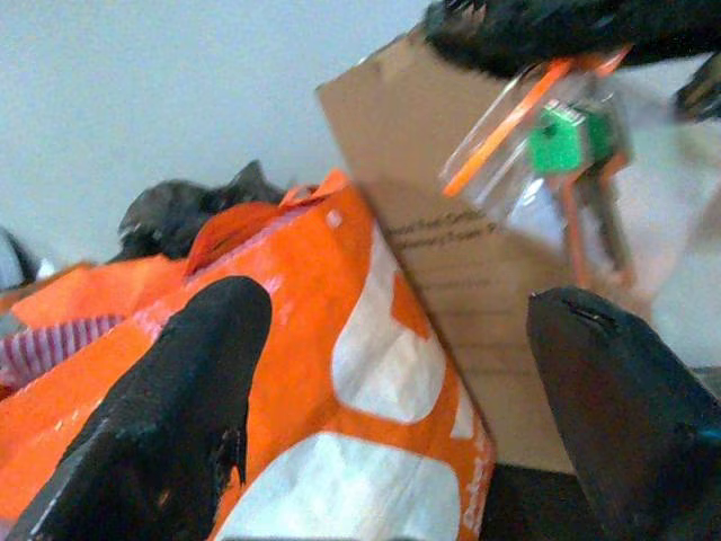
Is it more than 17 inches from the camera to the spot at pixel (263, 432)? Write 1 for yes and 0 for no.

0

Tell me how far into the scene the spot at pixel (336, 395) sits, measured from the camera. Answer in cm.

30.6 centimetres

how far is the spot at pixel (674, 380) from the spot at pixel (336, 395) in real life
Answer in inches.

10.1 inches

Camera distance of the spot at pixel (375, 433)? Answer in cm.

32.4 centimetres

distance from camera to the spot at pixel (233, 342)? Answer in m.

0.078 metres

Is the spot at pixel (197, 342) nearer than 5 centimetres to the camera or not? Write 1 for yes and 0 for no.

0

